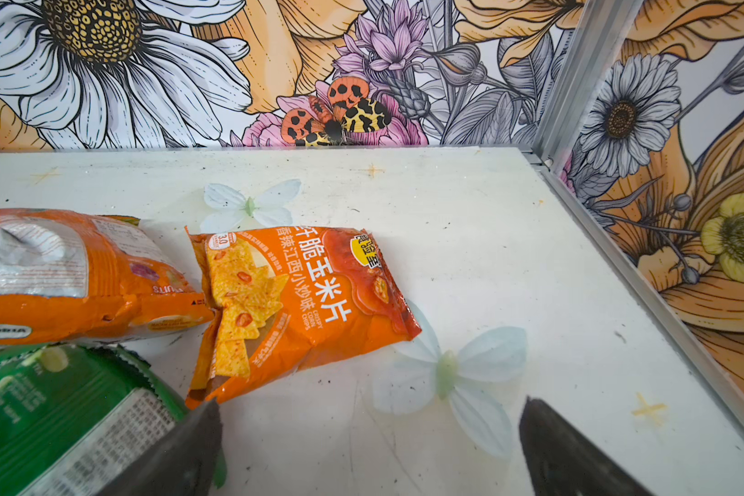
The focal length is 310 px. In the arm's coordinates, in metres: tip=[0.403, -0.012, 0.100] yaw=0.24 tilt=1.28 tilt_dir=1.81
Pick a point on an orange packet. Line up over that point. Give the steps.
Orange packet: pixel (302, 292)
Where the gripper would land: (366, 487)
Offset right in the picture: about -0.043 m
Offset up in the picture: about 0.093 m
Picture right, in the arm's axes = (cos(yaw), sin(yaw)) = (cos(0.24), sin(0.24)) = (0.971, 0.238)
Picture up, in the arm's axes = (-sin(yaw), cos(yaw)) = (-0.238, 0.971)
Move = offset right * picture right + offset up * picture up = -0.043 * (0.971, 0.238) + 0.093 * (-0.238, 0.971) = (-0.064, 0.080) m
Target = tip + move = (0.403, -0.012) + (-0.064, 0.080) = (0.339, 0.068) m
Distance to move = sqrt((-0.064)^2 + 0.080^2) = 0.102 m
Lined up before the move (within 0.02 m)? 0.102 >= 0.02, so no
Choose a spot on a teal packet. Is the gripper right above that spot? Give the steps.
Teal packet: pixel (53, 413)
Where the gripper would land: (366, 487)
Offset right in the picture: about -0.112 m
Offset up in the picture: about 0.007 m
Picture right, in the arm's axes = (cos(yaw), sin(yaw)) = (cos(0.24), sin(0.24)) = (0.971, 0.238)
Picture up, in the arm's axes = (-sin(yaw), cos(yaw)) = (-0.238, 0.971)
Move = offset right * picture right + offset up * picture up = -0.112 * (0.971, 0.238) + 0.007 * (-0.238, 0.971) = (-0.110, -0.020) m
Target = tip + move = (0.403, -0.012) + (-0.110, -0.020) = (0.293, -0.032) m
Distance to move = sqrt((-0.110)^2 + (-0.020)^2) = 0.112 m
Lined up (within 0.02 m)? 0.112 >= 0.02, so no
